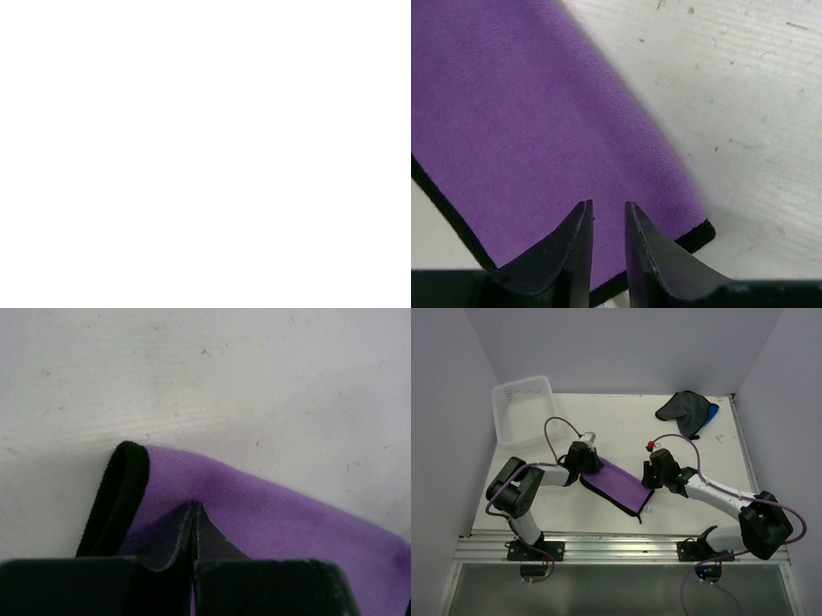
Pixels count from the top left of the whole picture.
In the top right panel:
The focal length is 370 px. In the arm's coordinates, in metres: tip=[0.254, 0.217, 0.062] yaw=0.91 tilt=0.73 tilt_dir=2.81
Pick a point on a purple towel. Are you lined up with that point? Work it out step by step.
Purple towel: pixel (510, 103)
Where the gripper would land, going straight down: (637, 180)
Offset right in the image ≈ -0.073 m
Offset up in the image ≈ 0.041 m
Image right, in the arm's axes = (cos(yaw), sin(yaw)) = (cos(0.91), sin(0.91)) = (0.614, 0.790)
Image up, in the arm's axes = (-sin(yaw), cos(yaw)) = (-0.790, 0.614)
Move = offset right · image right + offset up · image up = -0.073 · (0.614, 0.790) + 0.041 · (-0.790, 0.614) = (-0.077, -0.032) m
Target = tip + move = (0.254, 0.217) + (-0.077, -0.032) = (0.177, 0.185) m
Distance to move = √((-0.077)² + (-0.032)²) = 0.083 m
Lined up (within 0.02 m)? 0.083 ≥ 0.02, so no
